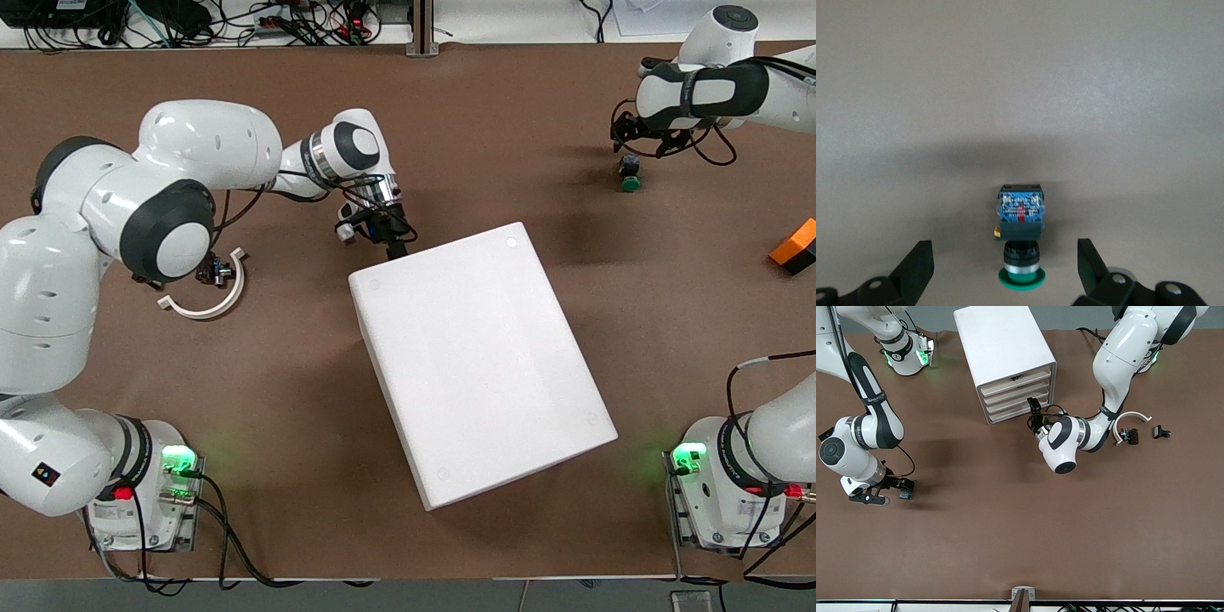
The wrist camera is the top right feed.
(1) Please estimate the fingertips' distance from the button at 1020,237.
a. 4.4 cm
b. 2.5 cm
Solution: b. 2.5 cm
